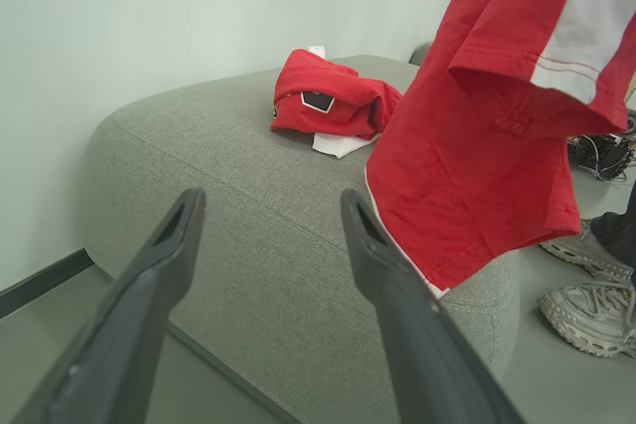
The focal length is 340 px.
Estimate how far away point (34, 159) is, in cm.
45.7
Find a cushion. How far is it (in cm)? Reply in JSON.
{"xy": [276, 318], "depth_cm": 34.7}
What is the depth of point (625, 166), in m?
1.45
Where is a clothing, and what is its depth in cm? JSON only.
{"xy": [471, 218], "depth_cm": 26.8}
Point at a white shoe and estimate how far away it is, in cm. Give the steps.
Pixel: (595, 313)
Opposite edges: (604, 356), (613, 282)
Size in the image = √((613 - 604)² + (356 - 282)²) = 75 px
True size ≈ 14.7 cm
Depth = focal length × true size / size in the image = 340 × 14.7 / 75 = 66.6 cm
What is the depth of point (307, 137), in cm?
42.3
